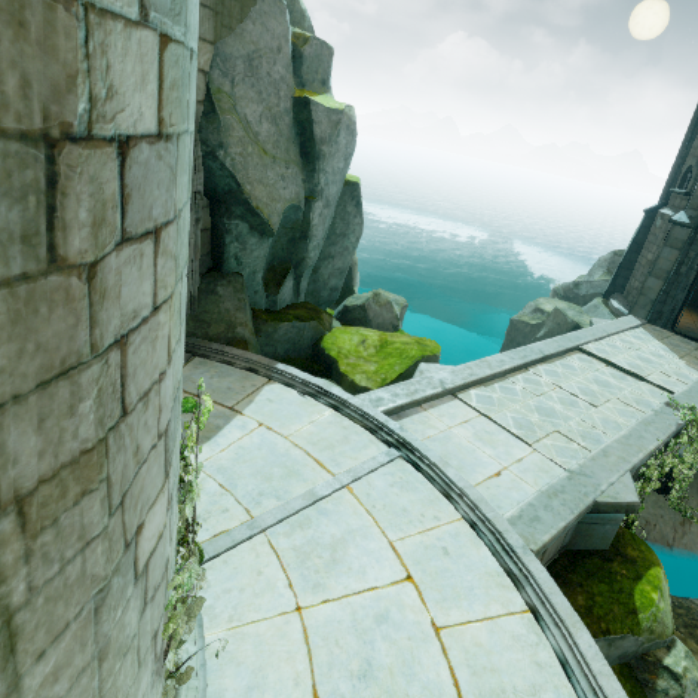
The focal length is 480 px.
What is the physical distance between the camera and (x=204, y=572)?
4.39 m

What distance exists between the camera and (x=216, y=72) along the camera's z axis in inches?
337

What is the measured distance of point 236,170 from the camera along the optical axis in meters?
9.17

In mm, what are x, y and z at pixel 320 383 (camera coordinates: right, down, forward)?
(-535, 656, 9407)

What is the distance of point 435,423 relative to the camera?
30.5ft

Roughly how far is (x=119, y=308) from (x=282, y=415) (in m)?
6.85

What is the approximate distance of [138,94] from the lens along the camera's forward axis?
170 centimetres

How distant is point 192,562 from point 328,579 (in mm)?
2371

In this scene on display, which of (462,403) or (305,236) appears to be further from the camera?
(305,236)

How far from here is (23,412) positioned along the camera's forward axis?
5.10 ft

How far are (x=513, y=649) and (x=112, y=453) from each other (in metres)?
5.17

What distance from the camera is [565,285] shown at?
24.7 m

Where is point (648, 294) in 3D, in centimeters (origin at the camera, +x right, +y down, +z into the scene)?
(1159, -212, 1755)

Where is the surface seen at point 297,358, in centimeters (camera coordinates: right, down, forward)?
(-124, 21, 1197)

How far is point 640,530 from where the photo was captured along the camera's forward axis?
14.4 metres

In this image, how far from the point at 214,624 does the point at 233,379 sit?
4880mm

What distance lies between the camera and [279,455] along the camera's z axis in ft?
25.1

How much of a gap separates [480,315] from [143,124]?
139 ft

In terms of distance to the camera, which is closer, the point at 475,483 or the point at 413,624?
the point at 413,624

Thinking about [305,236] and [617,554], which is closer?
[617,554]

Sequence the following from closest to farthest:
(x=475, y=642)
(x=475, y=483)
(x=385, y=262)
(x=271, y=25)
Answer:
(x=475, y=642)
(x=475, y=483)
(x=271, y=25)
(x=385, y=262)

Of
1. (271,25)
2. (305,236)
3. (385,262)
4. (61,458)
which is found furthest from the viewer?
(385,262)

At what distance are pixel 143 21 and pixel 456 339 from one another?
30.7m
